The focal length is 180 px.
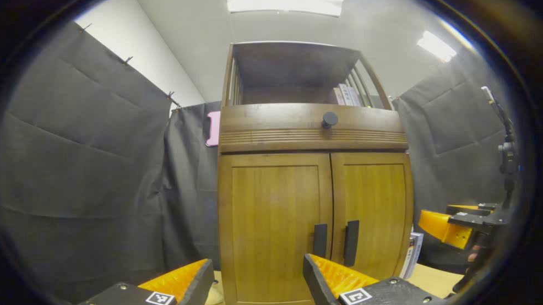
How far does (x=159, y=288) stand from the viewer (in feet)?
0.17

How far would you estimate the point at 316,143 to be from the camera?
257 mm

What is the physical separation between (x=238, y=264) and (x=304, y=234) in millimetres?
113

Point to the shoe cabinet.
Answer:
[313,188]

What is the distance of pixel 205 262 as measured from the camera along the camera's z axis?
0.10m

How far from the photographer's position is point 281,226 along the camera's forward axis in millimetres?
231

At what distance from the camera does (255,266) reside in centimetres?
21.2

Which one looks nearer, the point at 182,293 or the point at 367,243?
the point at 182,293

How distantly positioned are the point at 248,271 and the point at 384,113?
15.31 inches

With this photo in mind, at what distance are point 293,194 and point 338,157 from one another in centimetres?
9.3

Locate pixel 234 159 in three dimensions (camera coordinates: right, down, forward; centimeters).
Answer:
(-5.2, 1.1, 24.7)

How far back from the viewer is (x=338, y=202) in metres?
0.24

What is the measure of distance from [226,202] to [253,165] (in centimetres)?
7.1

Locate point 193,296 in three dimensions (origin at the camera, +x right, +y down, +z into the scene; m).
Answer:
(-0.039, 0.087, 0.056)

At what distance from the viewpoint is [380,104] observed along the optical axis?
1.278 ft

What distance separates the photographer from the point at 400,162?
260mm

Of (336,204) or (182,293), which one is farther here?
(336,204)
